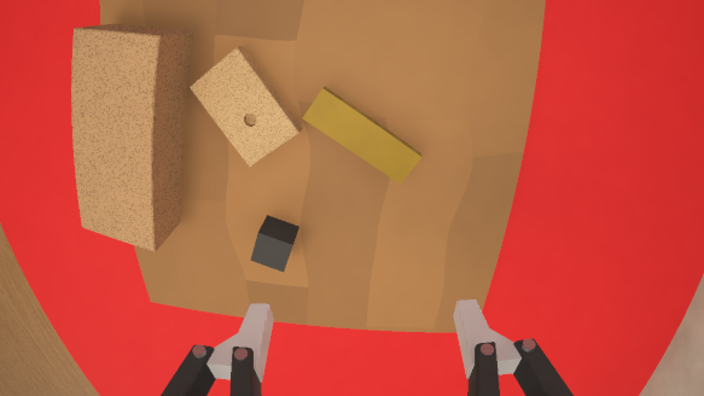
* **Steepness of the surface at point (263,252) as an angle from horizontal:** 0°
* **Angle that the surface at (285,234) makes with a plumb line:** 1°
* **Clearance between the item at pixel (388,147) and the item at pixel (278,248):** 0.068 metres
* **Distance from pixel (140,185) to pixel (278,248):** 0.097 metres
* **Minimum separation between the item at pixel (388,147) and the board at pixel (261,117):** 0.006 metres
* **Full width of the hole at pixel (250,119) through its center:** 0.008 metres
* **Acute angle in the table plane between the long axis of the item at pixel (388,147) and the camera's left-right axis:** 35°
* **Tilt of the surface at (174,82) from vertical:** 0°
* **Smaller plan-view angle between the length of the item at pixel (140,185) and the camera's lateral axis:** 77°
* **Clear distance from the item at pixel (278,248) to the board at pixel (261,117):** 0.040 metres
